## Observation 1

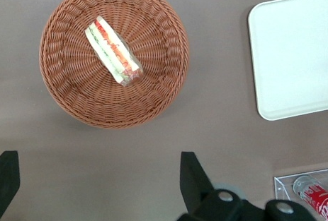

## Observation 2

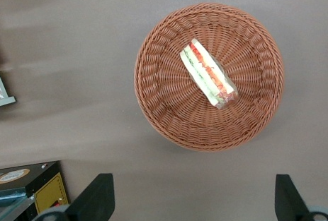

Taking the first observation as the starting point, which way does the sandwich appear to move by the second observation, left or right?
right
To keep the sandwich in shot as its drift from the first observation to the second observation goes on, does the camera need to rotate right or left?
right
